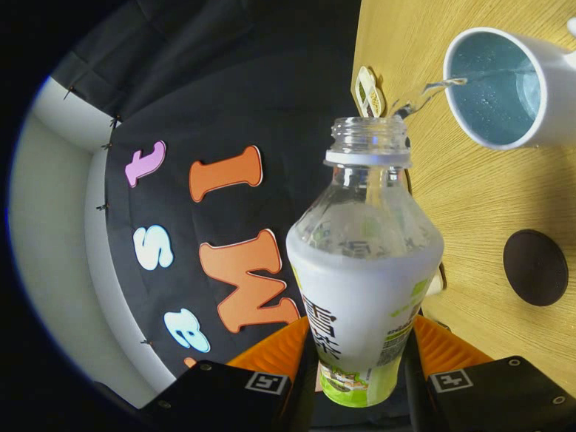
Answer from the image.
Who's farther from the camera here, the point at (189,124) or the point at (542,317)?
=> The point at (189,124) is further away.
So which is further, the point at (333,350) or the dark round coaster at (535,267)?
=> the dark round coaster at (535,267)
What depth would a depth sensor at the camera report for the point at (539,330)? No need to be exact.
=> Looks like 163mm.
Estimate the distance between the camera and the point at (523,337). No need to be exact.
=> Looks like 197mm.
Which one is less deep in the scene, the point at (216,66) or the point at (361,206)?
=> It's the point at (361,206).
